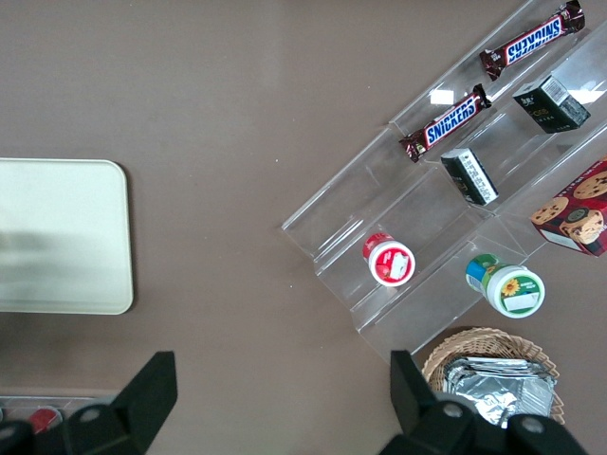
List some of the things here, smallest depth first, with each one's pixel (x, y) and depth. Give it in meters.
- green white jar: [515, 291], 0.379 m
- red white jar: [392, 263], 0.417 m
- black small box: [463, 166], 0.433 m
- chocolate bar: [415, 144], 0.510 m
- clear plastic display rack: [380, 189], 0.600 m
- wicker basket: [487, 342], 0.622 m

